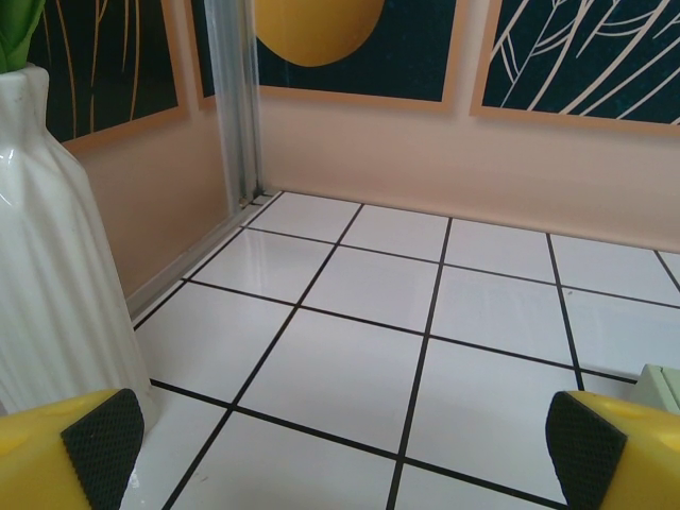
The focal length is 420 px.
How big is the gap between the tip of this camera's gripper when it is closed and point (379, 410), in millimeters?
162

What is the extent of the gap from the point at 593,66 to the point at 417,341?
0.315 m

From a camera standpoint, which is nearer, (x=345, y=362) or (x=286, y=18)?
(x=345, y=362)

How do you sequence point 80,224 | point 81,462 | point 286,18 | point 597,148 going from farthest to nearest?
point 286,18
point 597,148
point 80,224
point 81,462

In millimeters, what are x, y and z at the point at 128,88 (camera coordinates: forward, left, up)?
(363, 183, 147)

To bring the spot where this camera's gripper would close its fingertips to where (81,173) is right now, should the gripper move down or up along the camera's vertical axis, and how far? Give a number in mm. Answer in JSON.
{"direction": "up", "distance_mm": 67}

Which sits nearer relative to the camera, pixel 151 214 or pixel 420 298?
pixel 420 298

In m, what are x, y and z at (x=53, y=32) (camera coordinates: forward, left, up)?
(0.290, 0.198, 0.157)

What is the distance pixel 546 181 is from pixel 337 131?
0.239 metres

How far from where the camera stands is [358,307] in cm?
32.6

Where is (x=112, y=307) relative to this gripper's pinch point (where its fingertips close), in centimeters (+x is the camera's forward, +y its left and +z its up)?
(8.9, 10.1, 1.2)

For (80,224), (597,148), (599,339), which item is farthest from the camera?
(597,148)

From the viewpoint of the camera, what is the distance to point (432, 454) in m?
0.222

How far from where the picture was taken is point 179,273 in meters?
0.359

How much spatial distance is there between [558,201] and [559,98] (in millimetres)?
108

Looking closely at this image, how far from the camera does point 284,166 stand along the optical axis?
54.0cm

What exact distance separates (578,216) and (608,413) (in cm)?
43.9

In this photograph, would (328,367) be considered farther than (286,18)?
No

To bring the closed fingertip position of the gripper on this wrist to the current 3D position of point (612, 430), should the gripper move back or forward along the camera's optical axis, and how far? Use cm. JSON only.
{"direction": "back", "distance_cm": 2.1}

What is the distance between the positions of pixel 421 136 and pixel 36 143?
392mm

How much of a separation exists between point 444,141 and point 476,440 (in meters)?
0.330

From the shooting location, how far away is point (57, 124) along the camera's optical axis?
30.7 centimetres

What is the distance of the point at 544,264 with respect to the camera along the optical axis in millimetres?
386

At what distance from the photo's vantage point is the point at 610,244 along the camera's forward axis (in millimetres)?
419

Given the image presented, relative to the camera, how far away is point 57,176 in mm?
149

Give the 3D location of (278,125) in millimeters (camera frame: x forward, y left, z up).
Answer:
(517, 73, 162)

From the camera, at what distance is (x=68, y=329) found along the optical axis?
16.7cm
